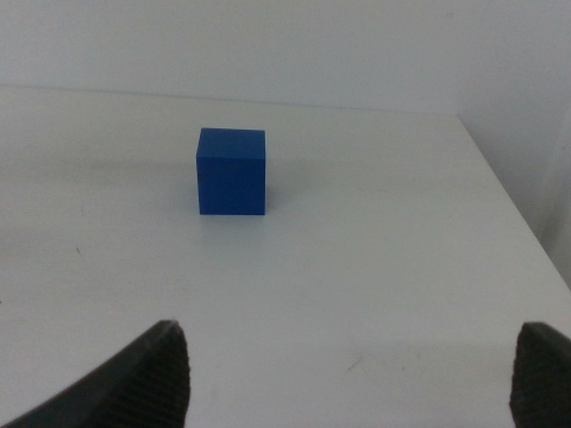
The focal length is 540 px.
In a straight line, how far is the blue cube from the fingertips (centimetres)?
32 centimetres

